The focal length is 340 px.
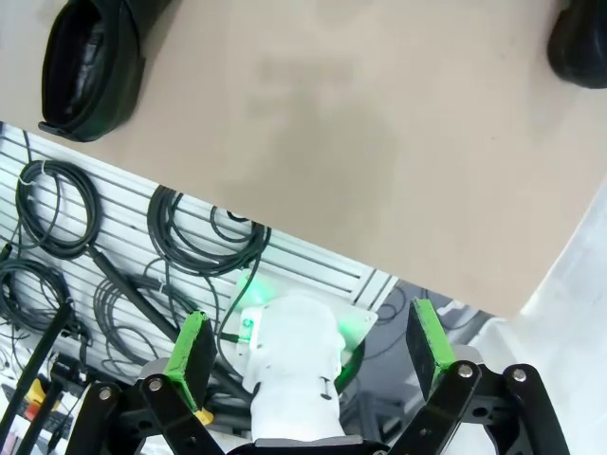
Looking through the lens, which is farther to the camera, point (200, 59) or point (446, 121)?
point (446, 121)

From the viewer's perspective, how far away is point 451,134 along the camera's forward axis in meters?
0.30

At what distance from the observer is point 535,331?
3.933ft

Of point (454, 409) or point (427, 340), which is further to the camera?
point (427, 340)

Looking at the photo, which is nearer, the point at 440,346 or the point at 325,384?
the point at 440,346

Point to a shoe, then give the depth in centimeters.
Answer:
(90,66), 21.6 centimeters

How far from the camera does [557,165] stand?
1.026ft

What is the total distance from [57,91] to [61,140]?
112 mm

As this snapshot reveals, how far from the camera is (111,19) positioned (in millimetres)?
181

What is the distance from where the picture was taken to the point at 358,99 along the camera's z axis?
0.952 feet

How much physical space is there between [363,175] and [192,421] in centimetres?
28.0

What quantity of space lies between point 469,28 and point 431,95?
0.267 feet

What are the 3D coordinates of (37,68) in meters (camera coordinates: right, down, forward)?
(-0.288, -0.182, 0.256)

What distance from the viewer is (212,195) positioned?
32.9cm

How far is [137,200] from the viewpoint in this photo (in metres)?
0.48

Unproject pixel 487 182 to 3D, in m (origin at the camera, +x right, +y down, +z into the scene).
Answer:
(0.192, -0.057, 0.324)

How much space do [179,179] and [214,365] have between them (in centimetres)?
40.7

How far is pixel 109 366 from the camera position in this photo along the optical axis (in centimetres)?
62.7
